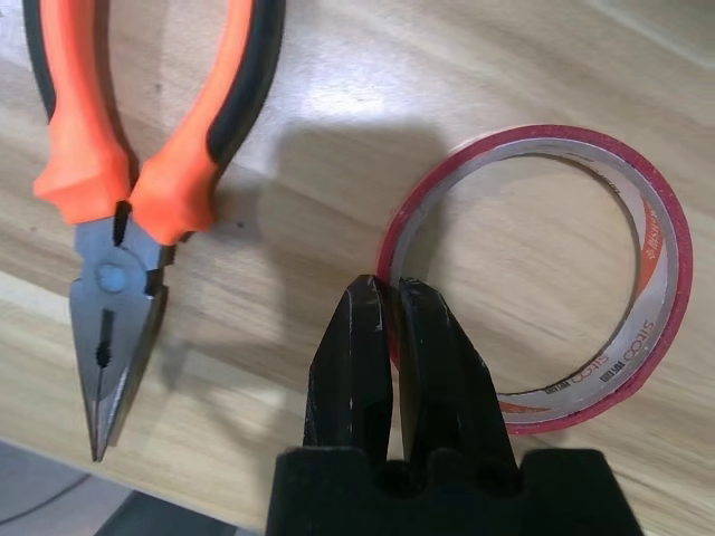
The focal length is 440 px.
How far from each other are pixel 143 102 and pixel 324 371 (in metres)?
0.095

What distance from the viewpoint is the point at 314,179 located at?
133 millimetres

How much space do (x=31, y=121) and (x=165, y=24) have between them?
1.90 inches

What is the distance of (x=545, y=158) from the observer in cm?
13.4

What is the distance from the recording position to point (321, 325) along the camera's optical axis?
14.3 cm

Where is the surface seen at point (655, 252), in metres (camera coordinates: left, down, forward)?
(-0.096, -0.004, 0.137)

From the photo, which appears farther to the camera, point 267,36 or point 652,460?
point 652,460

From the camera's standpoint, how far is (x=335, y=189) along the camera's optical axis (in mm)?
134

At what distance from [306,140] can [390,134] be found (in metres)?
0.025

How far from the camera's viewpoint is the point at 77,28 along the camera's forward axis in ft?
0.372

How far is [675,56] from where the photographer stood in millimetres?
127

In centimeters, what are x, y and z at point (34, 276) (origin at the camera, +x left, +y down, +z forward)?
(9.7, 0.3, 13.5)

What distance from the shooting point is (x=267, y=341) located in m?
0.143

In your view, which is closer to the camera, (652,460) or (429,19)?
(429,19)

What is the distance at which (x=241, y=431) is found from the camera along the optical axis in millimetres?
149

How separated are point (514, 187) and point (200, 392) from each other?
12.0 cm

